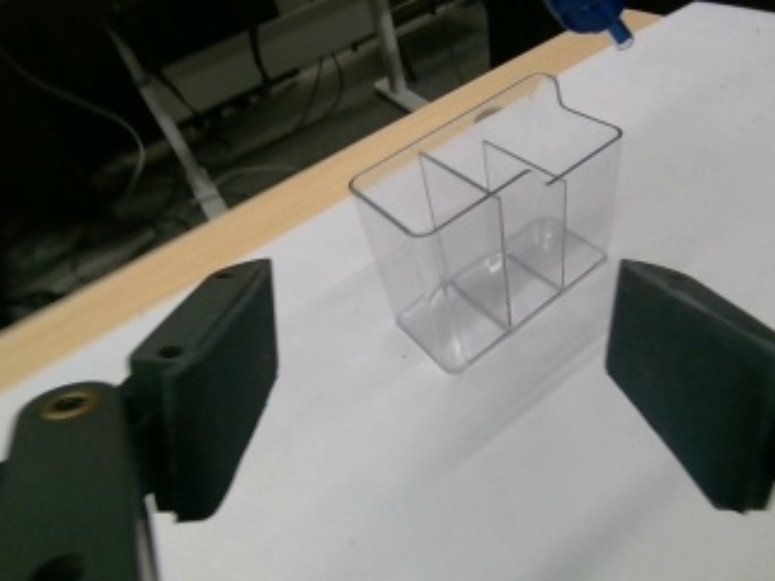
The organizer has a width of five inches.
